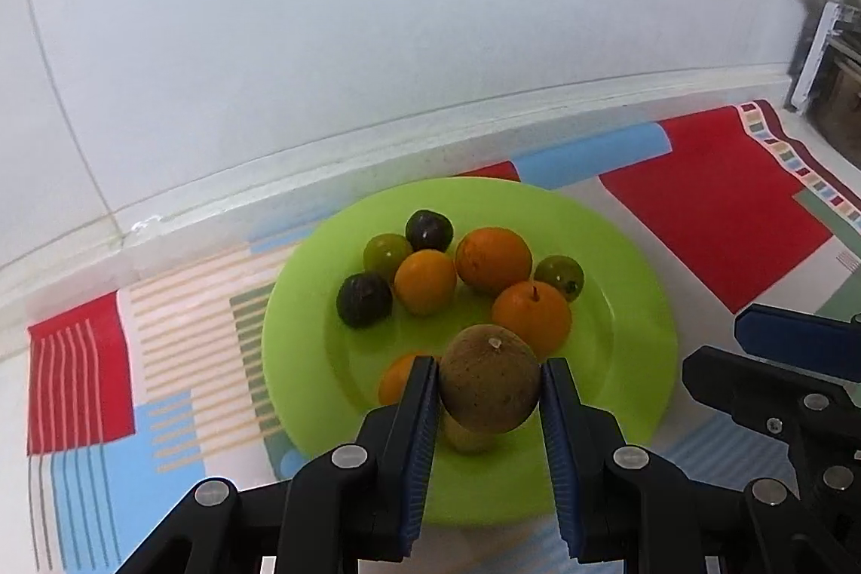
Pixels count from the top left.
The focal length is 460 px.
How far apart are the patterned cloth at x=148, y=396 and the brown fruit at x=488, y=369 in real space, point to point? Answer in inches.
About 8.7 in.

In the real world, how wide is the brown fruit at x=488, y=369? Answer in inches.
About 1.0 in.

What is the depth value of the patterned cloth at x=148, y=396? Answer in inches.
About 7.9 in.

